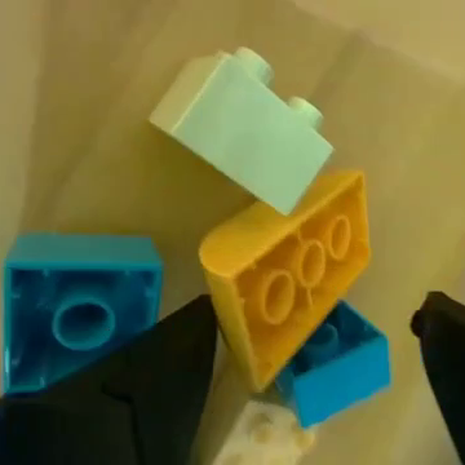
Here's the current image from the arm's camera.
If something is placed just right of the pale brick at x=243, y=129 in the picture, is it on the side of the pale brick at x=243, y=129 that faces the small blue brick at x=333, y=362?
Yes
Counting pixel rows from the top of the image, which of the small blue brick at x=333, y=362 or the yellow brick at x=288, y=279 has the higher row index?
The small blue brick
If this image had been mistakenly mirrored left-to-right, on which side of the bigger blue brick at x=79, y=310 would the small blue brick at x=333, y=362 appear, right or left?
Left
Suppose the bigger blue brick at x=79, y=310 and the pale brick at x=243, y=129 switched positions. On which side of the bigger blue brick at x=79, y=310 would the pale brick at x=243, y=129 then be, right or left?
Left
